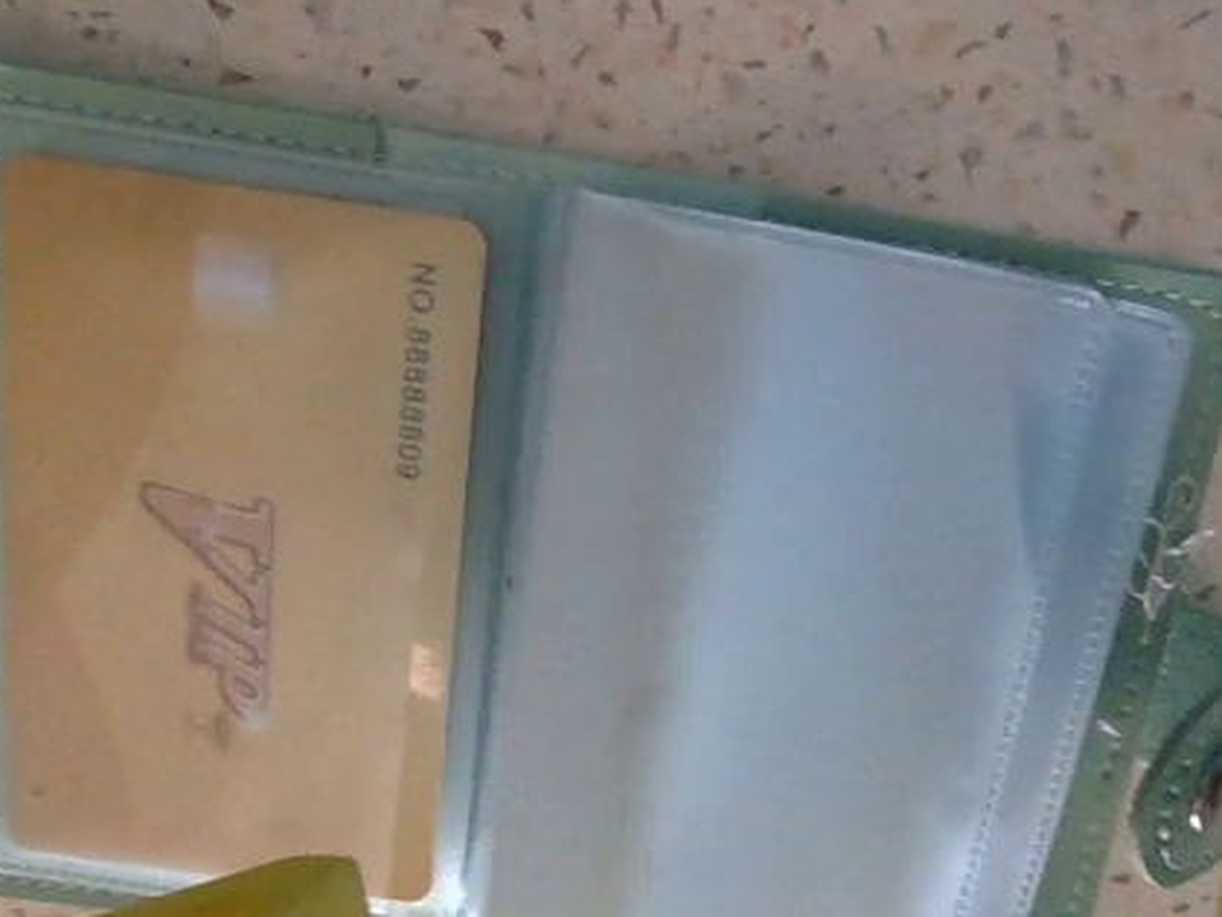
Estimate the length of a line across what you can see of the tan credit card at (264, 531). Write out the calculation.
Physical size ~ 5.7 cm
Edge pixels: (5, 509), (457, 548)
Size in the image = sqrt((457 - 5)**2 + (548 - 509)**2) = 454 px
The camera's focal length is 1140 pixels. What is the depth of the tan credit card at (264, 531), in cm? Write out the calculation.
Distance from the camera = focal length * physical size / size in the image = 1140 * 5.7 / 454 = 14.3 cm
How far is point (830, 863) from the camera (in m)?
0.144
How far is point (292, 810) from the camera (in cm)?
15.1
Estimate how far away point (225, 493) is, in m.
0.141
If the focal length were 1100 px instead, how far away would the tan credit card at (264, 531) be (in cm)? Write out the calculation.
Distance from the camera = focal length * physical size / size in the image = 1100 * 5.7 / 454 = 13.8 cm
